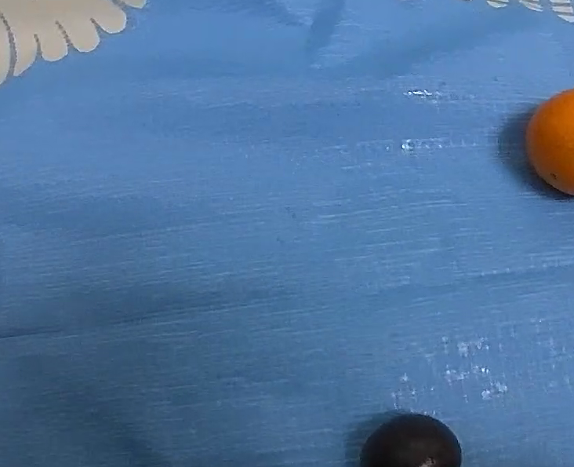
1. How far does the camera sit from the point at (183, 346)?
about 0.160 metres
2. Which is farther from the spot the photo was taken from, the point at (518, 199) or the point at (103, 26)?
the point at (103, 26)
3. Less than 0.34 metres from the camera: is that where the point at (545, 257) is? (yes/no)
yes
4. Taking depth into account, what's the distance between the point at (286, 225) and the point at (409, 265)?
about 0.038 metres
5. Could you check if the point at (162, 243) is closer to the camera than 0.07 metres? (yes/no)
no
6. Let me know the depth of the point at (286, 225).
about 0.174 metres
